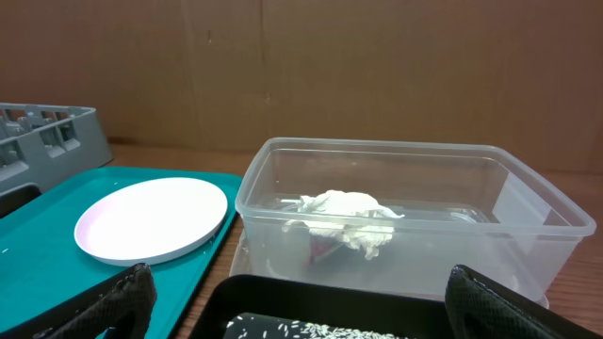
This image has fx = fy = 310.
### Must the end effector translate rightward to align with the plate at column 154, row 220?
no

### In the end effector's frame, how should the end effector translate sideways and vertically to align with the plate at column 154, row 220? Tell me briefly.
Shift 19.9 cm to the left and 16.6 cm down.

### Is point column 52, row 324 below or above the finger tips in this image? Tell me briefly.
In the image, point column 52, row 324 is below the finger tips.

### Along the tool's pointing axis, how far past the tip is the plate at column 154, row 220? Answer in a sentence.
The remaining forward travel before the fingers are even with the plate at column 154, row 220 is 27.4 cm.

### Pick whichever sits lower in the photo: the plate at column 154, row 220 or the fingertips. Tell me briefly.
The fingertips are lower in the photo.

